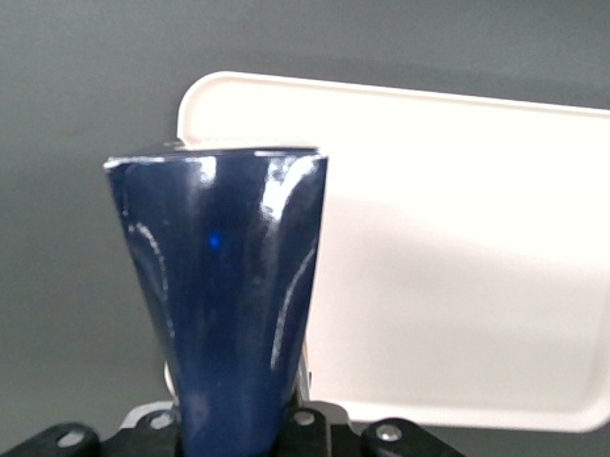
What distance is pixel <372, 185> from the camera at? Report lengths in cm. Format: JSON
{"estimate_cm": 36.5}
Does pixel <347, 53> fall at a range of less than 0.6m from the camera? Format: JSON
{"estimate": true}
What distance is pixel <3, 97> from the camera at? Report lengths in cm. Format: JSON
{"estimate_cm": 33.4}
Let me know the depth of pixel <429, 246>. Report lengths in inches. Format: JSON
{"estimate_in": 14.8}
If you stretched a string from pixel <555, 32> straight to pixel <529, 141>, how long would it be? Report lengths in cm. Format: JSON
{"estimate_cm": 7.7}
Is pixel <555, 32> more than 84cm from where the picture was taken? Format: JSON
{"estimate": false}
